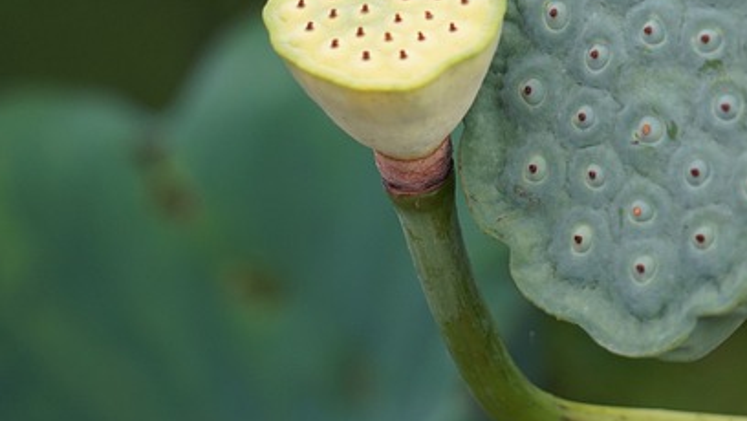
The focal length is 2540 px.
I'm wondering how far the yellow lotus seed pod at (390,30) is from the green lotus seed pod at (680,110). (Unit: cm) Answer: 6.5 cm
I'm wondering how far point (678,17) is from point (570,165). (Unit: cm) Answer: 4.2 cm
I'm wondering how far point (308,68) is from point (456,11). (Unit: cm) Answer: 3.4 cm
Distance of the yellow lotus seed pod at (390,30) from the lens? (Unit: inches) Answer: 20.6 in
